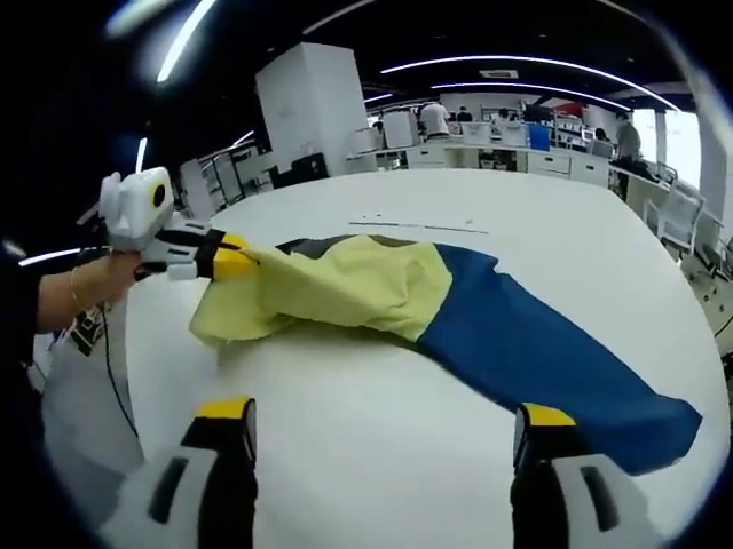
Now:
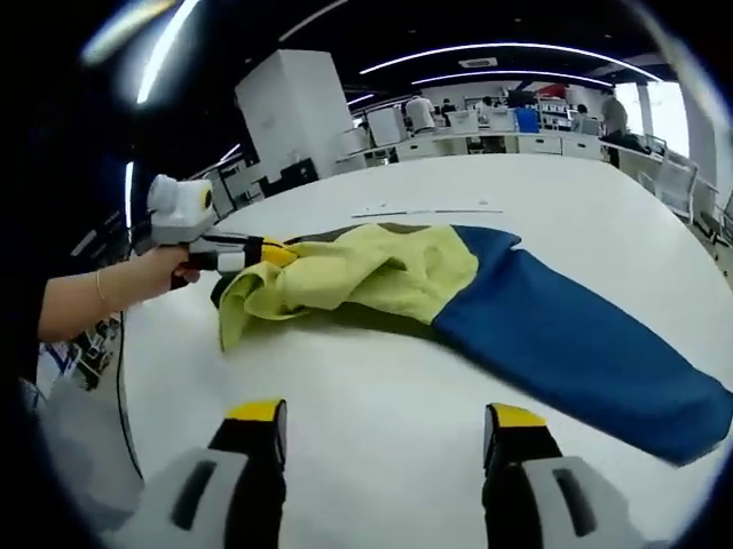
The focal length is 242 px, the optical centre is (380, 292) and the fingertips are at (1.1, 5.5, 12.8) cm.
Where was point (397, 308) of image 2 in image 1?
[379, 319]
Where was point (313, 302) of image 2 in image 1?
[292, 310]
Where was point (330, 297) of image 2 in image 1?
[310, 306]
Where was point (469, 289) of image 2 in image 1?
[447, 305]
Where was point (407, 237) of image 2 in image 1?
[392, 251]
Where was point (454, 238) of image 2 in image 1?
[435, 255]
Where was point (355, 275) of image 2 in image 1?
[340, 284]
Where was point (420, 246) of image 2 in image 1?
[404, 260]
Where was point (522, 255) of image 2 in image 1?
[504, 278]
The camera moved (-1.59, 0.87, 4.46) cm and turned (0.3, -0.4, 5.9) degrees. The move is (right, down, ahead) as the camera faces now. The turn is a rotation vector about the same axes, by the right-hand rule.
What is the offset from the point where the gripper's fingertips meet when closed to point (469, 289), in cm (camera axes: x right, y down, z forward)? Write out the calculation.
Match in image 1: (447, 305)
Lens distortion: too large to triangulate
Depth ≈ 19.9 cm
Right of the camera ≈ 7.6 cm
Down from the camera ≈ -0.2 cm
Offset = (right, down, depth) - fingertips = (7.6, -0.2, 19.9) - (1.1, 5.5, 12.8) = (6.5, -5.7, 7.1) cm
Between the fingers? no
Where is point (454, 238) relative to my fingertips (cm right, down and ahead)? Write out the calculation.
Match in image 1: (435, 255)
Lens distortion: too large to triangulate
Depth ≈ 26.6 cm
Right of the camera ≈ 8.5 cm
Down from the camera ≈ -6.3 cm
Offset = (right, down, depth) - fingertips = (8.5, -6.3, 26.6) - (1.1, 5.5, 12.8) = (7.4, -11.8, 13.8) cm
Between the fingers? no
